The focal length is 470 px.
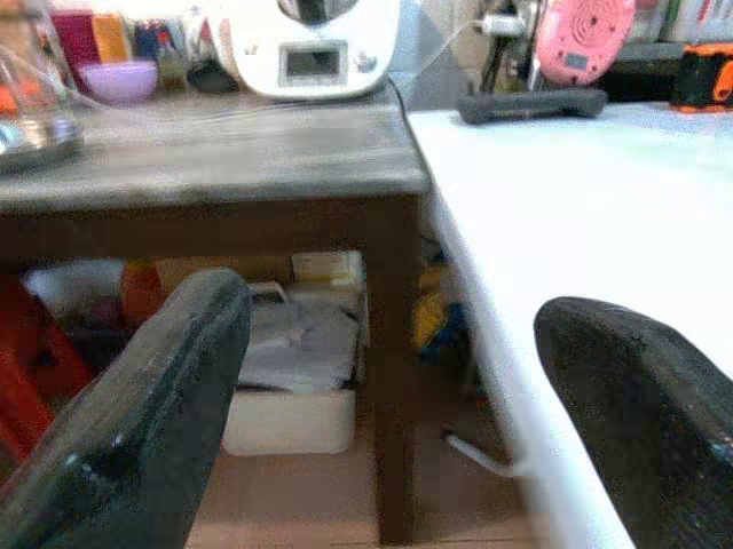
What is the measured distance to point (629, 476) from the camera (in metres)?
0.074

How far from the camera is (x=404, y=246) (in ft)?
1.682

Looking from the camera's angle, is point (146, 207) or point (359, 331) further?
point (359, 331)

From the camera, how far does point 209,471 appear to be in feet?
0.264

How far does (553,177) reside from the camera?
0.425 m

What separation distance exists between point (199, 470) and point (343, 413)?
90.3 centimetres

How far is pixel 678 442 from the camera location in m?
0.063

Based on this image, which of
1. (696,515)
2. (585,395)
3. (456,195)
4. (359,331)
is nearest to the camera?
(696,515)

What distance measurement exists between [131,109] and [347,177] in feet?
1.943

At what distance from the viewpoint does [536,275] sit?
269 millimetres

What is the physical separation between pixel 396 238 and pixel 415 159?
86 millimetres

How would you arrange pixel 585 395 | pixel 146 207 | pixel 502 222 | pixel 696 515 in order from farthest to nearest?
1. pixel 146 207
2. pixel 502 222
3. pixel 585 395
4. pixel 696 515

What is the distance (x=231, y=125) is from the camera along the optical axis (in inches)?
27.03

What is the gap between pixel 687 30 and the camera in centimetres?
71.6

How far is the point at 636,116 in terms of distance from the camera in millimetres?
661

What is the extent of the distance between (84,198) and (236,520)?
0.709 meters

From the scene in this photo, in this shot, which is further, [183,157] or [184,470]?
[183,157]

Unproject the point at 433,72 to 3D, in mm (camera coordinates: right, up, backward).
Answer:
(146, 453, -1046)

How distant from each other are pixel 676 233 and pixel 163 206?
449 millimetres

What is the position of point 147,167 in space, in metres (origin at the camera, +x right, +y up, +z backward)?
(-0.242, 0.116, -0.510)

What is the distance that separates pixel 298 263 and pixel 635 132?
72.3 centimetres

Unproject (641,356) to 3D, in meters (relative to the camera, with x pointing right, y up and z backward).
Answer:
(0.043, -0.013, -0.073)

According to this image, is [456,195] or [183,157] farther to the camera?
[183,157]
